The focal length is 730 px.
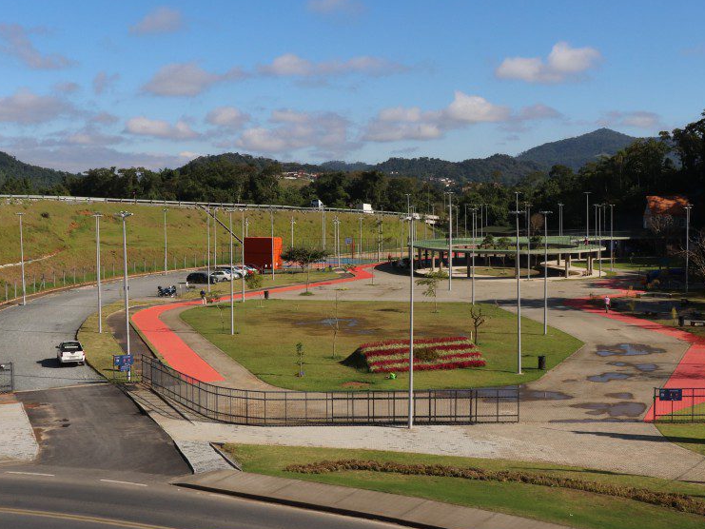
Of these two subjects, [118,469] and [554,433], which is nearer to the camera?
[118,469]

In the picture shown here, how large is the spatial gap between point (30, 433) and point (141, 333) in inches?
1160

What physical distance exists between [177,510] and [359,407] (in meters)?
18.1

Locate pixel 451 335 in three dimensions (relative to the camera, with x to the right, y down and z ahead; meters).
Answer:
(8.58, 6.15, 63.35)

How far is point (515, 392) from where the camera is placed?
144ft

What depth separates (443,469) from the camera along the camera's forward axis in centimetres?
2806

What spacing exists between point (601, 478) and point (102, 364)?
1433 inches

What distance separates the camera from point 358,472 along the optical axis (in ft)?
92.3

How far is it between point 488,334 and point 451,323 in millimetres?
6491

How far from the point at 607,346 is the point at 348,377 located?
23.1 metres

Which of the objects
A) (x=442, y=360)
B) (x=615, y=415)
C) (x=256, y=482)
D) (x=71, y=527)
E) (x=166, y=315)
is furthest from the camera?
(x=166, y=315)

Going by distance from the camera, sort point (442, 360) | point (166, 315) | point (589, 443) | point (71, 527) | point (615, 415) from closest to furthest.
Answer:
1. point (71, 527)
2. point (589, 443)
3. point (615, 415)
4. point (442, 360)
5. point (166, 315)

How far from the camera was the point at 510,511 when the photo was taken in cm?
2330

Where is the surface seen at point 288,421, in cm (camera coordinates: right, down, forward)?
(-330, 814, 3832)

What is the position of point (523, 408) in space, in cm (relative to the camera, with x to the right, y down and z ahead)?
(952, 802, 4052)

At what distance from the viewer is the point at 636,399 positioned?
42610 millimetres

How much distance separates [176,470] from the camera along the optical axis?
94.0 feet

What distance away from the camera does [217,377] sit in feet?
158

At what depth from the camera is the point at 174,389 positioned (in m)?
43.4

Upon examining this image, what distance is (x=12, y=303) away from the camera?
8120 cm

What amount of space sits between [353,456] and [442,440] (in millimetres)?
5348

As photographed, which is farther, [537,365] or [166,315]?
[166,315]

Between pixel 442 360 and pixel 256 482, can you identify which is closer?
pixel 256 482
